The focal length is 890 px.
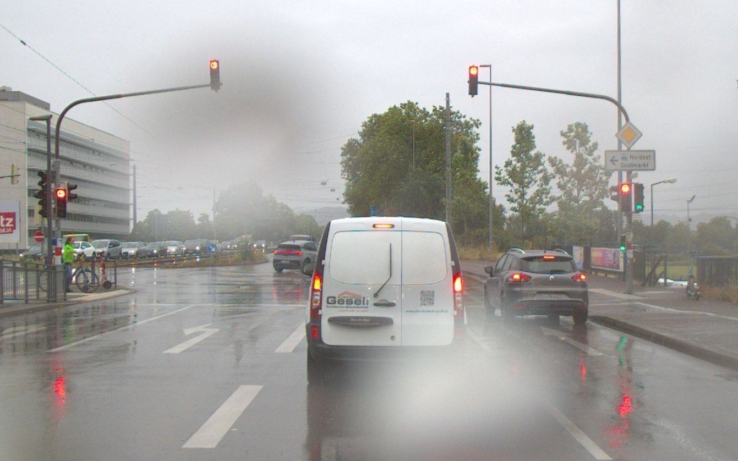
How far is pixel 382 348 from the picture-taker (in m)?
9.26

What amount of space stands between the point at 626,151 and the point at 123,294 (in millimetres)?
15754

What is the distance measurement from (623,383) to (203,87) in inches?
763

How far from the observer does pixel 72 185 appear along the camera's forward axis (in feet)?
88.5

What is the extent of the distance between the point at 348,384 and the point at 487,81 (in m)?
18.8

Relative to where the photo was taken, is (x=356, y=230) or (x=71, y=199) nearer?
(x=356, y=230)

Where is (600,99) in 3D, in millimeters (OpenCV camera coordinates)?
(6984, -3758, 26576)

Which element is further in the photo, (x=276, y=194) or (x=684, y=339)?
(x=684, y=339)

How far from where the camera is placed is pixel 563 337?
14.9 m

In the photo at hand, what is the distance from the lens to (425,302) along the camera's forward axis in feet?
30.7

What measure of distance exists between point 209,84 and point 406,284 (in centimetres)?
1855

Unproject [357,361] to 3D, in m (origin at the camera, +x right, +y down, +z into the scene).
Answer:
(-0.11, 1.31, 9.29)

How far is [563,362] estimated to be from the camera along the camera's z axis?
56.3 ft

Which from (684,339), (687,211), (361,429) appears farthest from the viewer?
(687,211)

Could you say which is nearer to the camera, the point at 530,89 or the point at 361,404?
the point at 361,404

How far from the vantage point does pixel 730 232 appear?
2570cm

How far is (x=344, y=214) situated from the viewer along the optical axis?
9.43 metres

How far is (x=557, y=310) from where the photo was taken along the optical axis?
17593mm

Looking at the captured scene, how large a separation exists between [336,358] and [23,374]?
12.3 ft

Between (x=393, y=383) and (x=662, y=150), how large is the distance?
19.3m

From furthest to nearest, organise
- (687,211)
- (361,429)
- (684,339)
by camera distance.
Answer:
(687,211) → (684,339) → (361,429)

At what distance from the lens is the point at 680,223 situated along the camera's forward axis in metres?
26.2

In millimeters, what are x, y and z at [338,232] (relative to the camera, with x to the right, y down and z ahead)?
(-325, 28, 9470)
